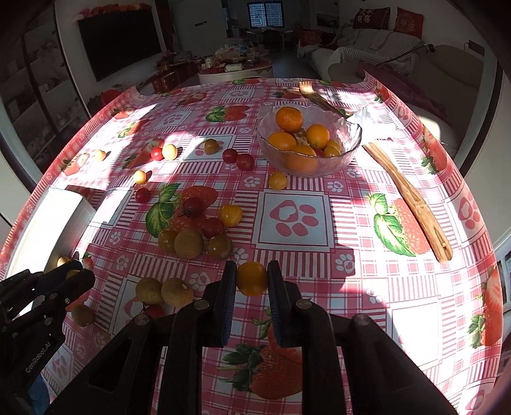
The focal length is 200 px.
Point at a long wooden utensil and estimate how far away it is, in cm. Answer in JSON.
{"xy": [412, 198], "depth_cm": 17.6}
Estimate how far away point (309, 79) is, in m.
0.45
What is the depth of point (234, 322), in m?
0.14
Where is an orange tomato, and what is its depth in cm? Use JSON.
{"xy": [251, 275], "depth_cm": 11.4}
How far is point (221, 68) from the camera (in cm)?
135.4
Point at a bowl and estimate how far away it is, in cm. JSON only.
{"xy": [347, 133], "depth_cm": 21.8}
